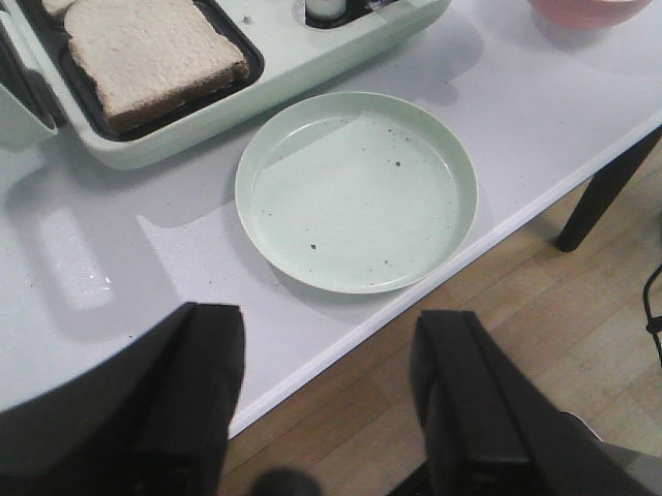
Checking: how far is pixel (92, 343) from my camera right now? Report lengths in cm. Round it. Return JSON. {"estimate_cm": 35}
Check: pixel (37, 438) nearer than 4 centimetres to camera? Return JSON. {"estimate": false}
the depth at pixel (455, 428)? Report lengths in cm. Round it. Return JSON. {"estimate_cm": 8}
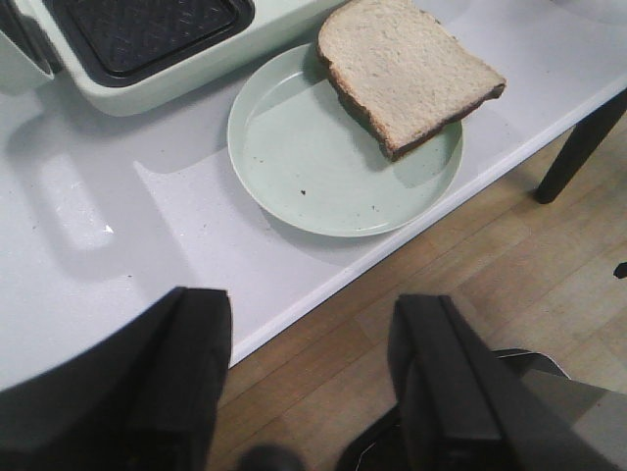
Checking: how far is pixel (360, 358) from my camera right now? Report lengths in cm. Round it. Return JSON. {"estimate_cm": 108}
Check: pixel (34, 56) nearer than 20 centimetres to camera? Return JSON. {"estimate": false}
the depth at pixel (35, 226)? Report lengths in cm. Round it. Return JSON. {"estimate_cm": 36}
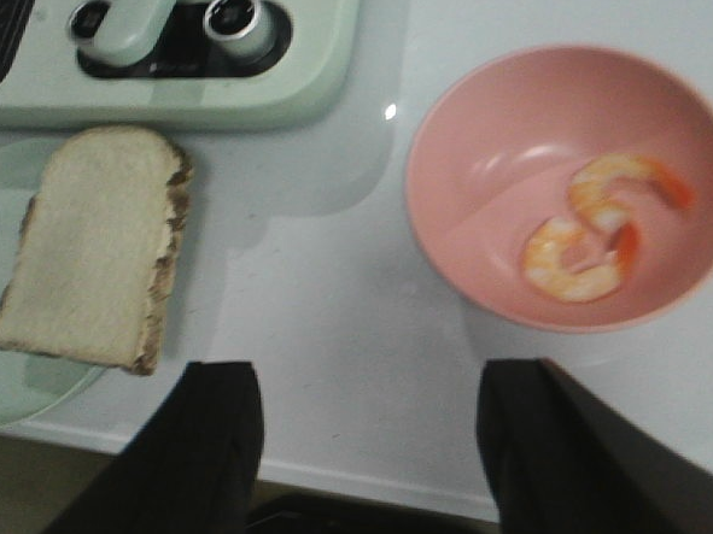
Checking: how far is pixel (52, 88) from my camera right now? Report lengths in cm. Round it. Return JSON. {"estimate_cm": 34}
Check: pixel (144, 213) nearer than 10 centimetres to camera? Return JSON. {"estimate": false}
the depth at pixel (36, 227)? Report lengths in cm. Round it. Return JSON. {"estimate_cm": 35}
